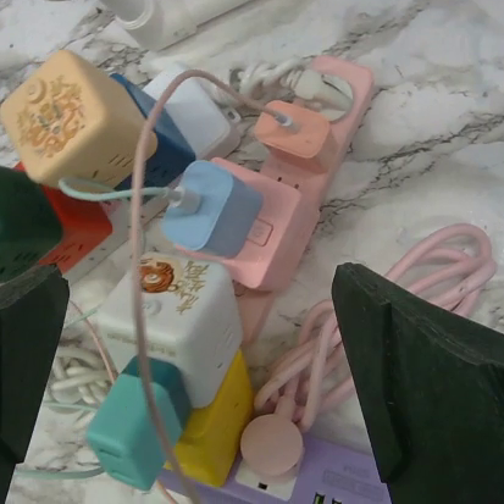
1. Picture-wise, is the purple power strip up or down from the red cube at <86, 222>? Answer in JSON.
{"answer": "down"}
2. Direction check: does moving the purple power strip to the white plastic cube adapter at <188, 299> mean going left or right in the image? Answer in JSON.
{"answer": "left"}
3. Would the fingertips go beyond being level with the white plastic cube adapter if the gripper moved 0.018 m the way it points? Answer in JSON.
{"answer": false}
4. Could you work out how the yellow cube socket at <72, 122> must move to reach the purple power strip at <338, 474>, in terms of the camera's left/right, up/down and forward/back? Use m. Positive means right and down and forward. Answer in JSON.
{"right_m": 0.142, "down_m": 0.195, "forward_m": 0.031}
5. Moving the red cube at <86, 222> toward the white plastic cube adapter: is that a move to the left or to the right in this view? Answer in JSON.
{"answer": "right"}
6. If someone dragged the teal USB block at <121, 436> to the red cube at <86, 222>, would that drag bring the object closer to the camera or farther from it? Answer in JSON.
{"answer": "farther"}
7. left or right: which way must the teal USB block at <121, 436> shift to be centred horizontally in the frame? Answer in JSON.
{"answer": "right"}
